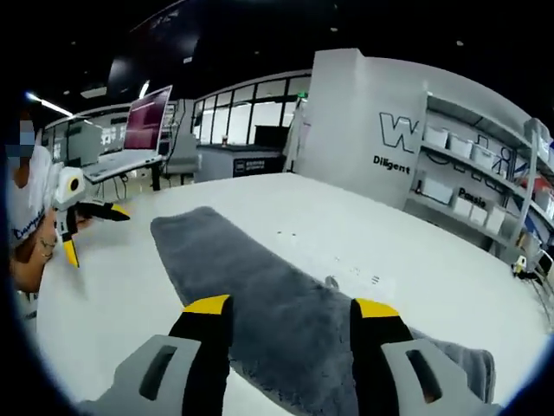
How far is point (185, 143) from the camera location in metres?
2.291

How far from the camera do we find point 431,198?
5.089ft

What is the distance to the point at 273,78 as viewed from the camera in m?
3.188

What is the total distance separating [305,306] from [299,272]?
7.0 cm

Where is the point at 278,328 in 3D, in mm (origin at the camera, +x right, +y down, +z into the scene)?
(-10, 132, 188)

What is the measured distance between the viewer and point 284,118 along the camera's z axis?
11.112 feet

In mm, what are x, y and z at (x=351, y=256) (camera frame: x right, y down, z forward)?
(137, 85, 364)

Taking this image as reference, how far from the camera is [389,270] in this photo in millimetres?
324

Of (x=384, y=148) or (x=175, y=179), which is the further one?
(x=175, y=179)

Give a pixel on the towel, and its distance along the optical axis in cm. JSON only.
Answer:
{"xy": [277, 295], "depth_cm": 23.6}

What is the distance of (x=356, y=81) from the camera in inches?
74.66

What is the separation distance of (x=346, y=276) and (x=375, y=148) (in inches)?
92.46

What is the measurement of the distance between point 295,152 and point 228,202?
2.089 metres

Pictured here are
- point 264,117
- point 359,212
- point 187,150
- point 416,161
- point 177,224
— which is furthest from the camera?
point 264,117

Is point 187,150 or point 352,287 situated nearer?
point 352,287

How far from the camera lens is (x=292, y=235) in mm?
414

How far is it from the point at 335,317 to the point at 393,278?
6.85 inches

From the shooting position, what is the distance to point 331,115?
2244 millimetres

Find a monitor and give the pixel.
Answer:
(143, 117)
